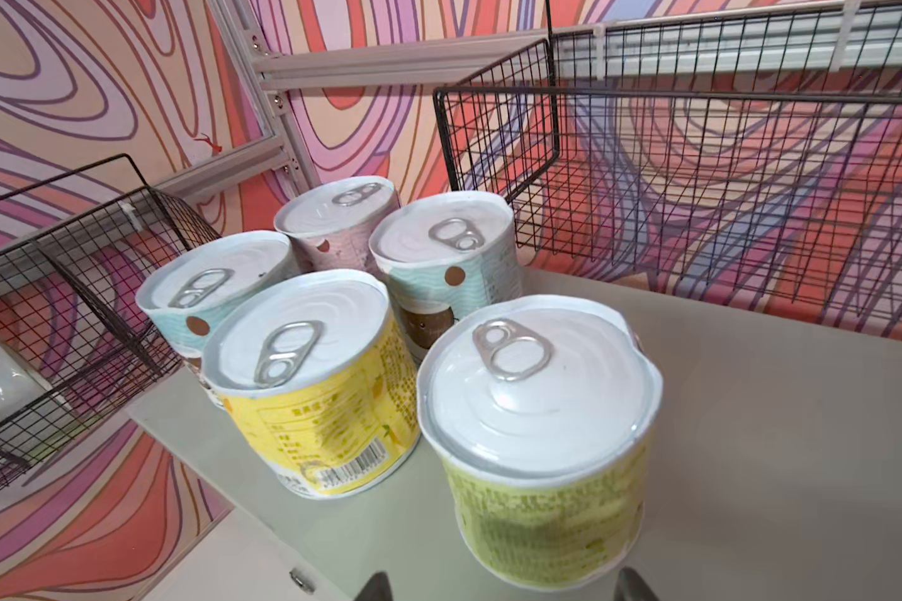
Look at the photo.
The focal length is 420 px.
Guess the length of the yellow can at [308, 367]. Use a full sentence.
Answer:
Measured along its longest side, the yellow can at [308, 367] is about 97 millimetres.
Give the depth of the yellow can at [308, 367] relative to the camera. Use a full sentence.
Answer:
From the look of it, the yellow can at [308, 367] is 154 millimetres from the camera.
